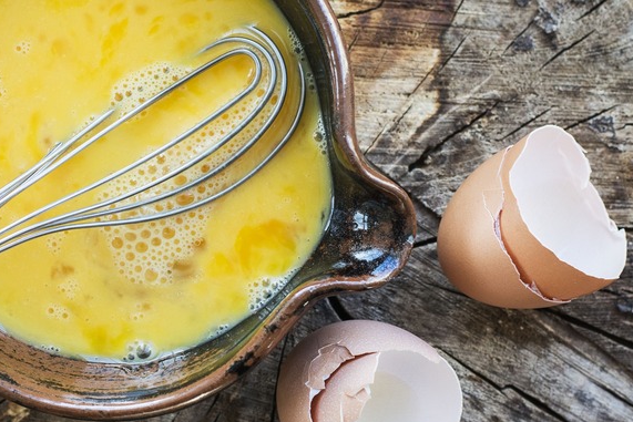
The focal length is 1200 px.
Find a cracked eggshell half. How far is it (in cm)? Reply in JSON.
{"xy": [531, 226], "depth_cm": 28.6}
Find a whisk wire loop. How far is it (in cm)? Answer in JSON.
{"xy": [126, 201], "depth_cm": 29.9}
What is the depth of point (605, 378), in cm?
32.1
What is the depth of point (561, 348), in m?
0.321
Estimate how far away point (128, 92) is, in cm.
29.8
